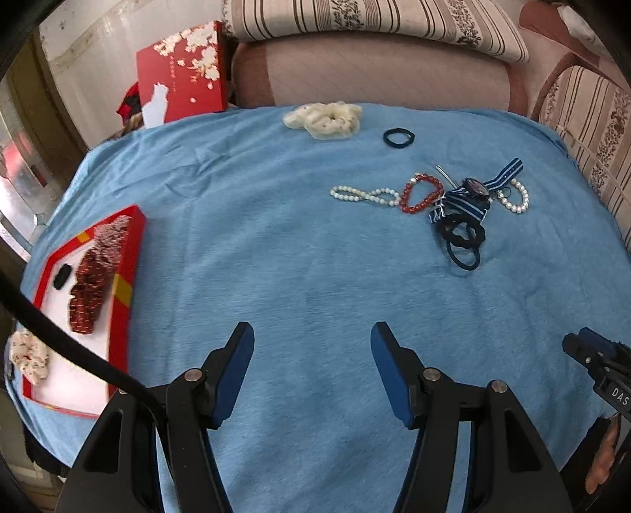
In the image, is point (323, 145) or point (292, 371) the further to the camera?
point (323, 145)

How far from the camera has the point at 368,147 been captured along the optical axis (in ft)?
1.039

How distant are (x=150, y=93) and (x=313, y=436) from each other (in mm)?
706

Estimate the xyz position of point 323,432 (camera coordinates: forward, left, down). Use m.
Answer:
(0.142, -0.007, 0.119)

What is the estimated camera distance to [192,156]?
35.3 cm

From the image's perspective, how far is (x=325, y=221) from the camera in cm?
24.8

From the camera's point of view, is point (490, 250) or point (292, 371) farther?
point (490, 250)

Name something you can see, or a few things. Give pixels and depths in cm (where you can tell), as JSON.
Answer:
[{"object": "red gift box", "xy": [182, 75], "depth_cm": 35.9}, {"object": "cream scrunchie", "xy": [327, 118], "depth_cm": 33.0}, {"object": "single black hair tie", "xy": [398, 138]}, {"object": "red scrunchie", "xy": [94, 284]}, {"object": "pearl strand", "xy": [363, 195]}, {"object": "red tray", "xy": [130, 252], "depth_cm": 22.5}]

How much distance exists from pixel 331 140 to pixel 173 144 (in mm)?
325

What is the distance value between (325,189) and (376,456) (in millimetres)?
268

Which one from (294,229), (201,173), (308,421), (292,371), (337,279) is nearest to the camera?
(308,421)

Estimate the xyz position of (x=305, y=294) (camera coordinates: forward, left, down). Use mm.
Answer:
(206, 7, 26)

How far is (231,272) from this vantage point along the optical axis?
0.223 metres

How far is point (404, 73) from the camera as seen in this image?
39.0 centimetres

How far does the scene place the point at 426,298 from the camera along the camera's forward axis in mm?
193

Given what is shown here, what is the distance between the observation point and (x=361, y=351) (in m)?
0.175

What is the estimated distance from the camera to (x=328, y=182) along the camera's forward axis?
27.8 cm

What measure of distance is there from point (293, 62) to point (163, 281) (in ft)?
1.651
